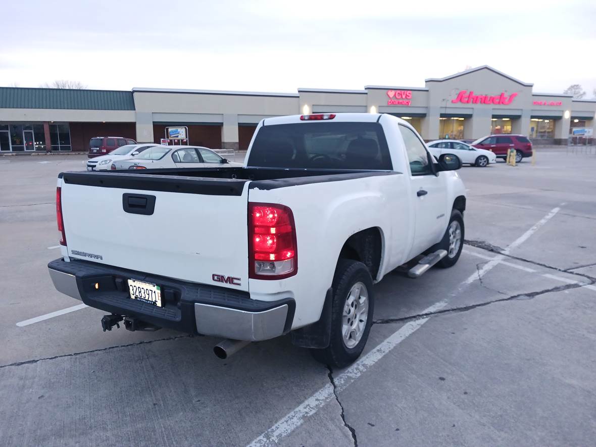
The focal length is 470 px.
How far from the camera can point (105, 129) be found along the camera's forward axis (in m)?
48.2

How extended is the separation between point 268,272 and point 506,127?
60.5 meters

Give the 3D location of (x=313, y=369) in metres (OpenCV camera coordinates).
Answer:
(0.13, 1.18, 3.80)

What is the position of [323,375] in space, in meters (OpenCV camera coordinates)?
(0.20, 1.20, 3.71)

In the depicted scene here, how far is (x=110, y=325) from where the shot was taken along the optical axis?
367 centimetres

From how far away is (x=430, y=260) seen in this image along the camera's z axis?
523 cm

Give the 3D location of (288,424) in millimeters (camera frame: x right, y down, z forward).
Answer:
(-61, 1310, 3066)

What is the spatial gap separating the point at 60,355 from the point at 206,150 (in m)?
14.0

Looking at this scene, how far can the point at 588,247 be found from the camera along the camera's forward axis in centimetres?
783

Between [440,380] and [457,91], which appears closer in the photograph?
[440,380]

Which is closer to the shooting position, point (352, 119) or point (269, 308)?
point (269, 308)

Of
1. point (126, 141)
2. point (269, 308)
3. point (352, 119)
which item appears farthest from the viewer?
point (126, 141)

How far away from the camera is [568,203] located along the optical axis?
1278 centimetres

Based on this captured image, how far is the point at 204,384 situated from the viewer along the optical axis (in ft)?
11.7

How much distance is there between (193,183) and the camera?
2.95m

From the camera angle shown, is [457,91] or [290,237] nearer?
[290,237]

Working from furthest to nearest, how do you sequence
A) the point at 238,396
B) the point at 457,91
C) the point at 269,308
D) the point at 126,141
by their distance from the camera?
the point at 457,91
the point at 126,141
the point at 238,396
the point at 269,308

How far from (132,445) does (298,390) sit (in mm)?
1194

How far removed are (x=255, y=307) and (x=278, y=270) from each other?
10.4 inches

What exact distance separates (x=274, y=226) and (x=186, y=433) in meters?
1.43

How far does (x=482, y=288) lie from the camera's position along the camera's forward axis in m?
5.79

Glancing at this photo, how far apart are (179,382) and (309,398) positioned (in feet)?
3.37

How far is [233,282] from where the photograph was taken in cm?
297
